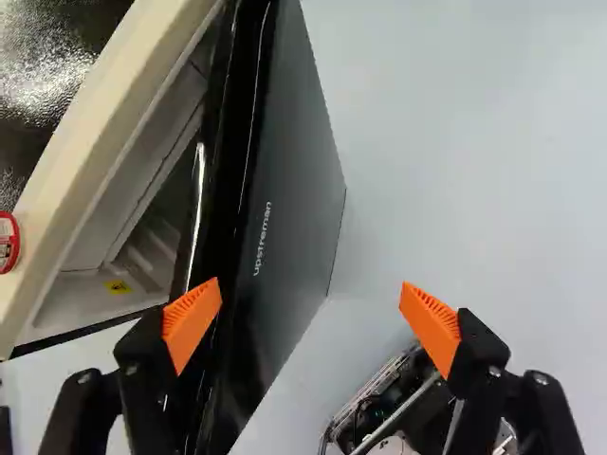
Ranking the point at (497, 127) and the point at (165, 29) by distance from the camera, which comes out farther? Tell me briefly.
The point at (497, 127), I'd say.

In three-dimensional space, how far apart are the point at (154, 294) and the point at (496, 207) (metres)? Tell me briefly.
They're about 1.052 meters apart.

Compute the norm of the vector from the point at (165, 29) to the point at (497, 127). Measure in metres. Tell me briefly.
About 1.054 meters apart.

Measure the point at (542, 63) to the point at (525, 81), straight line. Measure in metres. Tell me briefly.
Around 0.089 meters, point to point.

